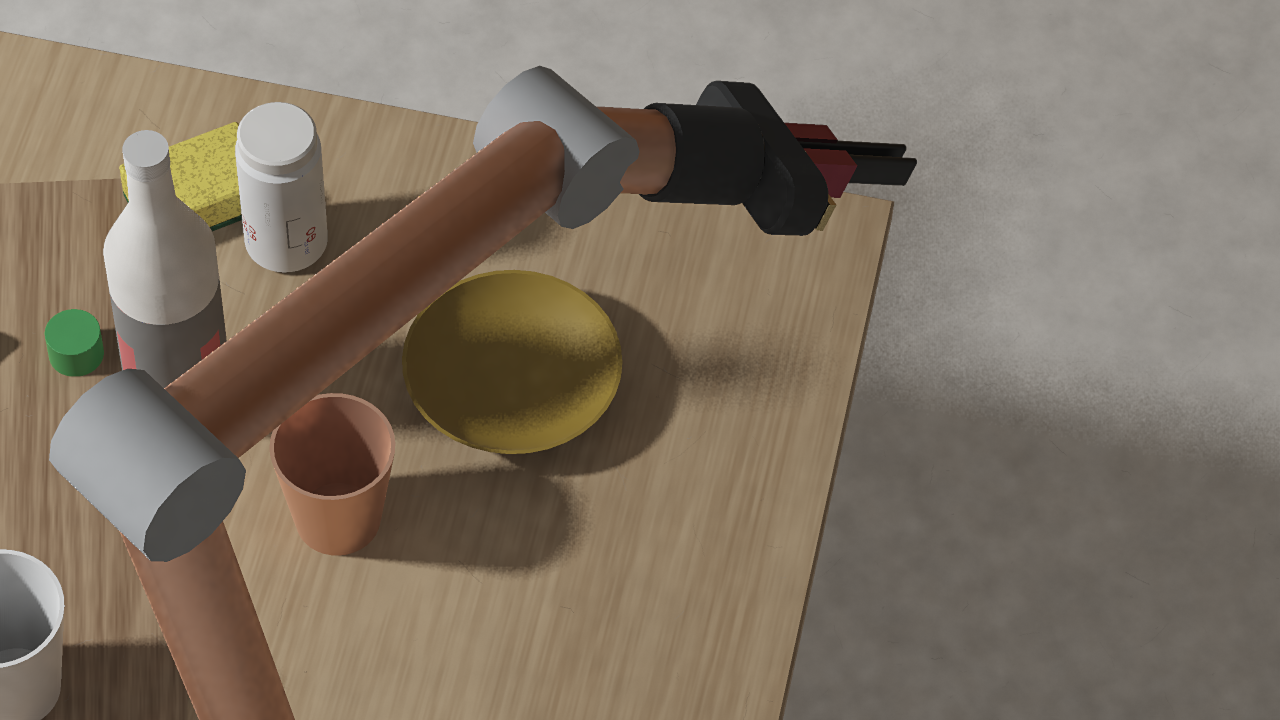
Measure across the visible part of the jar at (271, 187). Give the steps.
Actual size ≈ 6.1 cm
Edges: (239, 191), (323, 182)
Size in pixels = sqrt((323 - 239)^2 + (191 - 182)^2) = 84 px
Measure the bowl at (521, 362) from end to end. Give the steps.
Actual size ≈ 15.8 cm
Edges: (402, 362), (621, 362)
Size in pixels = 621 - 402 = 219 px
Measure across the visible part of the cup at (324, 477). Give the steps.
Actual size ≈ 8.5 cm
Edges: (283, 493), (394, 451)
Size in pixels = sqrt((394 - 283)^2 + (493 - 451)^2) = 119 px
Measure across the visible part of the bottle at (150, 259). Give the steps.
Actual size ≈ 7.4 cm
Edges: (106, 266), (215, 249)
Size in pixels = sqrt((215 - 106)^2 + (266 - 249)^2) = 110 px
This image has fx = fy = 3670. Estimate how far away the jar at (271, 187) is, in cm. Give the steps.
Depth = focal length * actual size / size in pixels = 3670 * 6.1 / 84 = 266.5 cm
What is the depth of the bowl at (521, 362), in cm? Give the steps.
Depth = focal length * actual size / size in pixels = 3670 * 15.8 / 219 = 264.8 cm
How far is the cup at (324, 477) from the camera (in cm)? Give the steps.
Depth = focal length * actual size / size in pixels = 3670 * 8.5 / 119 = 262.1 cm
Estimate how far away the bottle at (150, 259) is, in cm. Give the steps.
Depth = focal length * actual size / size in pixels = 3670 * 7.4 / 110 = 246.9 cm
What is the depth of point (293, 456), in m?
2.567
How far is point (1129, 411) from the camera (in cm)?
372.4
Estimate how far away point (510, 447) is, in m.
2.622
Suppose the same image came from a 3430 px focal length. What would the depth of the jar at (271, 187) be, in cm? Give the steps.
Depth = focal length * actual size / size in pixels = 3430 * 6.1 / 84 = 249.1 cm
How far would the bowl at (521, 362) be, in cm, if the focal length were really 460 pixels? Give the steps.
Depth = focal length * actual size / size in pixels = 460 * 15.8 / 219 = 33.2 cm
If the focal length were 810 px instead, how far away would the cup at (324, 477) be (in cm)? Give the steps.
Depth = focal length * actual size / size in pixels = 810 * 8.5 / 119 = 57.9 cm
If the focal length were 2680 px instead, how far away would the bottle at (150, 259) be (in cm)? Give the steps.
Depth = focal length * actual size / size in pixels = 2680 * 7.4 / 110 = 180.3 cm
